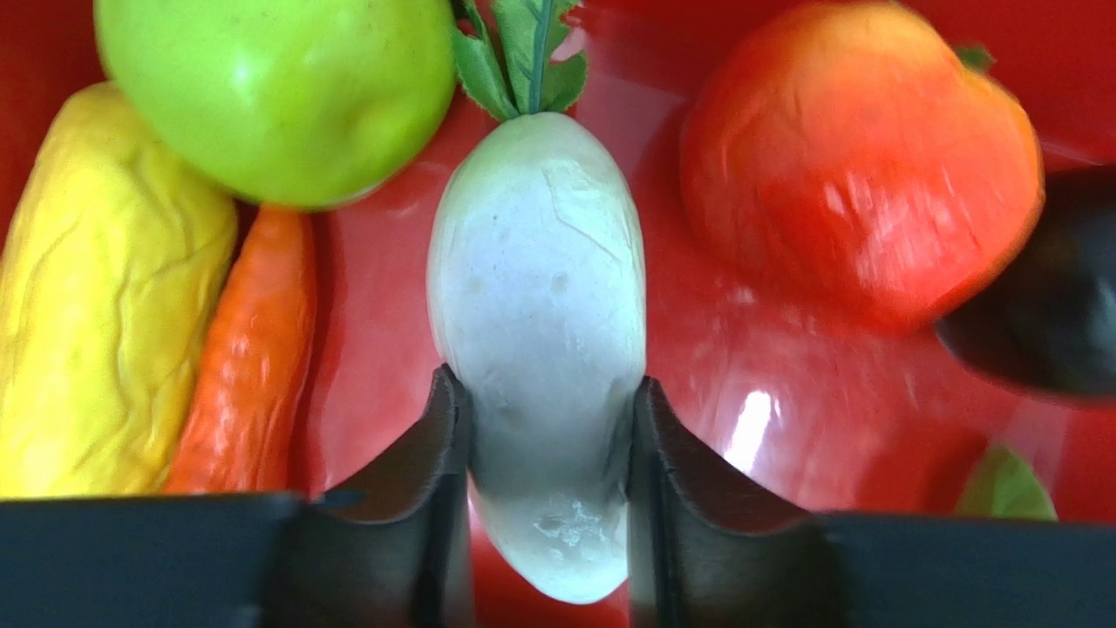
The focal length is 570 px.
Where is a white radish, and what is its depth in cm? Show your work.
Pixel: (536, 284)
Opposite edges: (428, 301), (645, 301)
Size in pixels = 645 − 428 = 217 px
Actual size ≈ 4.9 cm
Depth = focal length × actual size / size in pixels = 570 × 4.9 / 217 = 12.9 cm
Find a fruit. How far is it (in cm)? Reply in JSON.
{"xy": [292, 90], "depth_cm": 11.1}
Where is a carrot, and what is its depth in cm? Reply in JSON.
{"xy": [234, 443], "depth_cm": 15.3}
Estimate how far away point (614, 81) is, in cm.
17.1
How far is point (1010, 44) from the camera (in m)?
0.139
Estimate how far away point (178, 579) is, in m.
0.031
